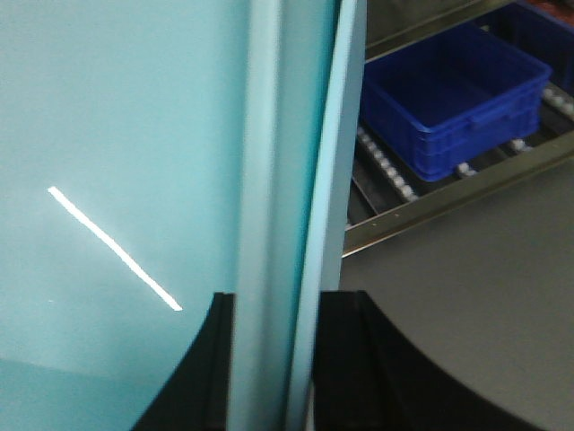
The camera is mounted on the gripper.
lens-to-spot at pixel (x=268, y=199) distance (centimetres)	8.8
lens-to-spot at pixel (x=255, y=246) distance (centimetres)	8.7
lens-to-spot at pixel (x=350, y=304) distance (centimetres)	9.9
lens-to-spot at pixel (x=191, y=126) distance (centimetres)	17.6
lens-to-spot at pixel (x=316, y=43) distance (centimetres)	10.6
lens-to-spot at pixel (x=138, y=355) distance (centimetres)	19.9
